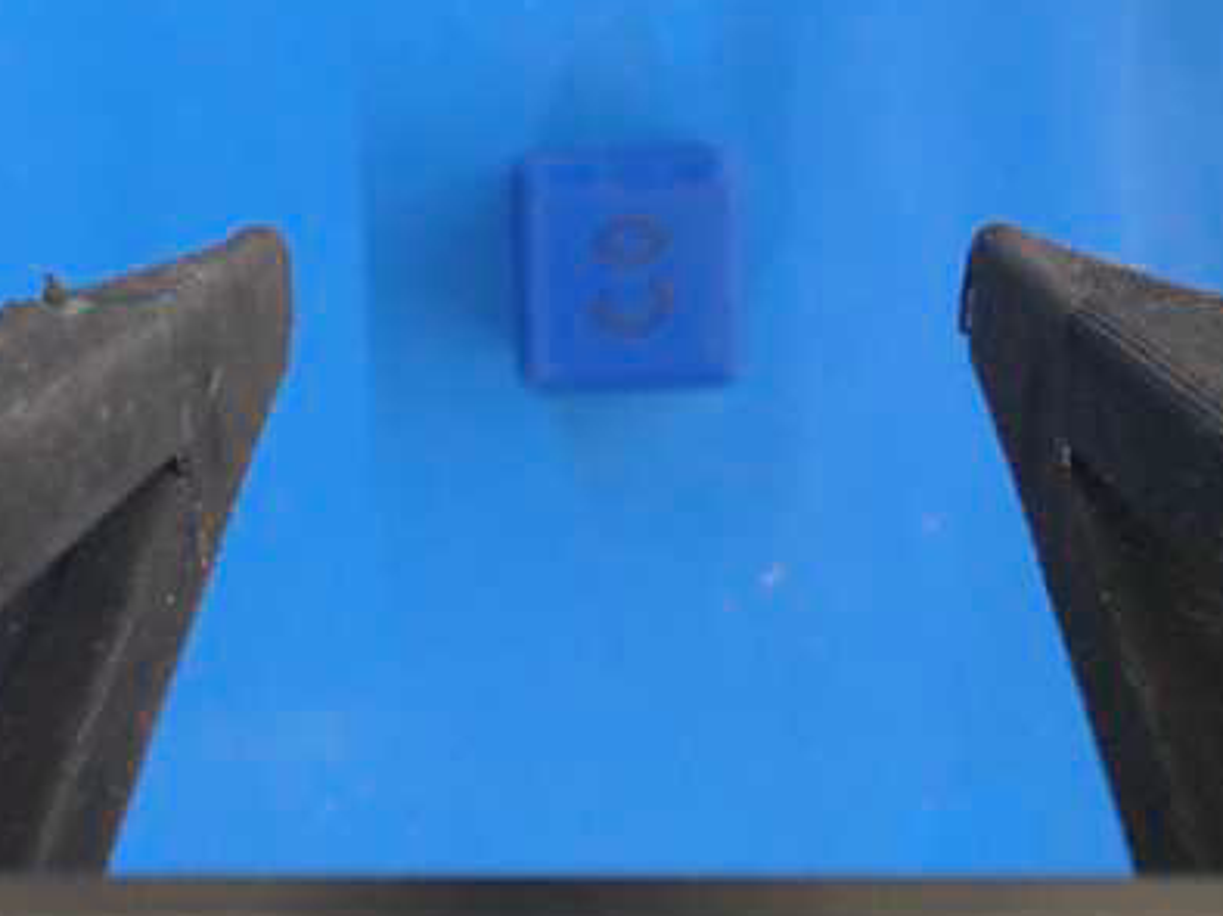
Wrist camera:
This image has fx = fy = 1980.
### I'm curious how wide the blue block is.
Approx. 3.5 cm

